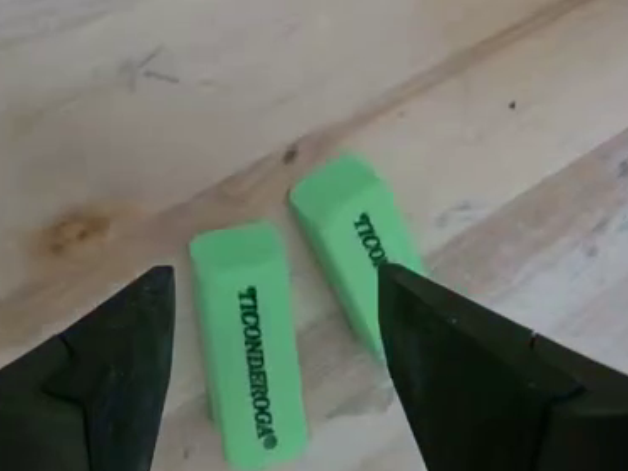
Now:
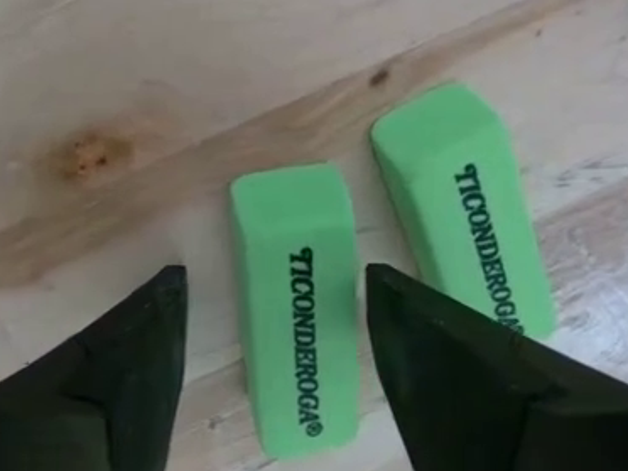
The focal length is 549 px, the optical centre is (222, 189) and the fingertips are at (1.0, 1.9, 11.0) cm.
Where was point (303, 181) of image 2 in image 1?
[240, 232]
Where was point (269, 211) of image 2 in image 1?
[220, 261]
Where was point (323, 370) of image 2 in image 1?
[272, 389]
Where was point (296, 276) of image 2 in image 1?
[245, 310]
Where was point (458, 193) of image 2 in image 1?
[358, 236]
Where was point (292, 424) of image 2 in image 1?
[252, 439]
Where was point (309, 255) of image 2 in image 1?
[254, 292]
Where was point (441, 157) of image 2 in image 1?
[341, 210]
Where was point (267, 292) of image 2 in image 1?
[223, 326]
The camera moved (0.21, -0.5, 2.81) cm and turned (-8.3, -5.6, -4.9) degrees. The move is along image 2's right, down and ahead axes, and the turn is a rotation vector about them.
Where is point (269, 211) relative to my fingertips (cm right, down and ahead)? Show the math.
Same point in image 1: (220, 261)
Lens distortion: small
Corrected for the turn = (220, 261) rotated by (8.3, 5.6, 4.9) degrees = (271, 183)
Disparity in y = 183 - 211 = -28 px
Pixels from centre = 183 - 189 = -6 px
Depth = (focal length × move down - pixels from centre × move ahead) / disparity = (549 × (-0.5) - (-6) × 2.81) / (-28) = (-274.5 - (-16.86)) / (-28) = -257.64 / (-28) = 9.2 cm
Right of the camera = (x - centre x) × depth / focal length = (269 - 222) × 9.2 / 549 = 0.8 cm
Down from the camera = (y - centre y) × depth / focal length = (211 - 189) × 9.2 / 549 = 0.4 cm
From the fingertips = (right, down, depth) - fingertips = (0.8, 0.4, 9.2) - (1.0, 1.9, 11.0) = (-0.2, -1.5, -1.8) cm
Between the fingers? no
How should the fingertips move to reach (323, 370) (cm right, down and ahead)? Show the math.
Same point in image 1: (272, 389)
Lens distortion: small
Corrected for the turn = (272, 389) rotated by (8.3, 5.6, 4.9) degrees = (310, 310)
Disparity in y = 310 - 370 = -60 px
Pixels from centre = 310 - 189 = 121 px
Depth = (focal length × move down - pixels from centre × move ahead) / disparity = (549 × (-0.5) - 121 × 2.81) / (-60) = (-274.5 - 340.01) / (-60) = -614.51 / (-60) = 10.2 cm
Right of the camera = (x - centre x) × depth / focal length = (323 - 222) × 10.2 / 549 = 1.9 cm
Down from the camera = (y - centre y) × depth / focal length = (370 - 189) × 10.2 / 549 = 3.4 cm
From the fingertips = (right, down, depth) - fingertips = (1.9, 3.4, 10.2) - (1.0, 1.9, 11.0) = (0.9, 1.5, -0.8) cm
Between the fingers? maybe
